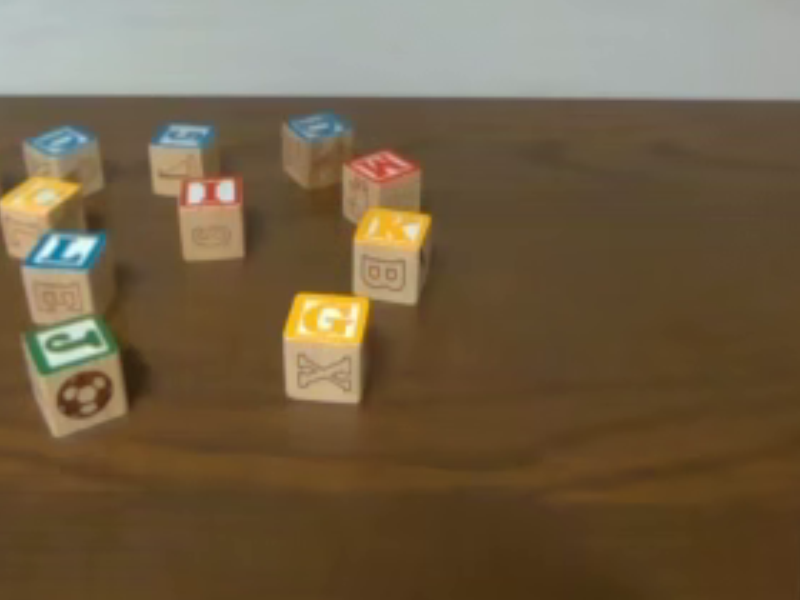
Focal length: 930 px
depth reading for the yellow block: 347 mm
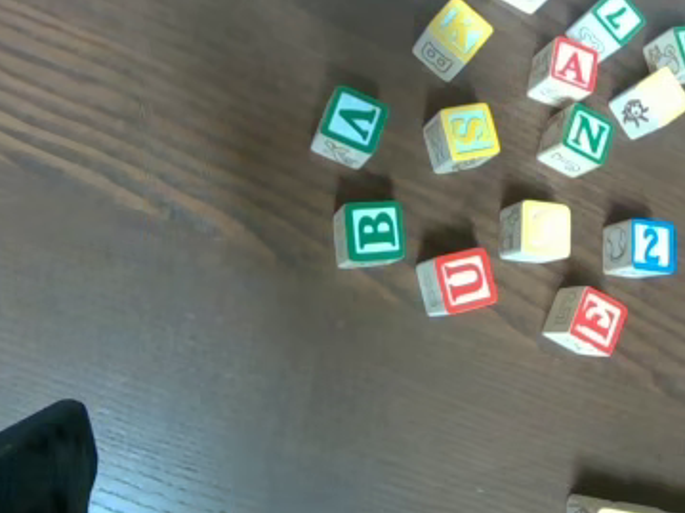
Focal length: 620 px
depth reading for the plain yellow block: 342 mm
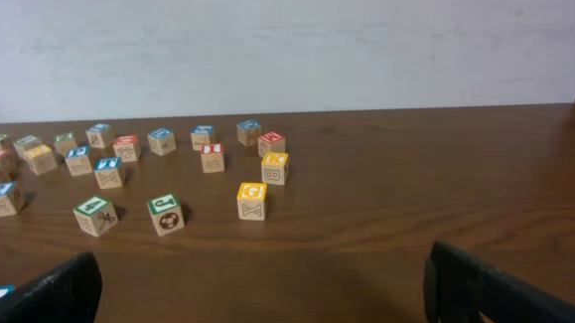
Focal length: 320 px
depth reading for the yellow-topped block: 349 mm
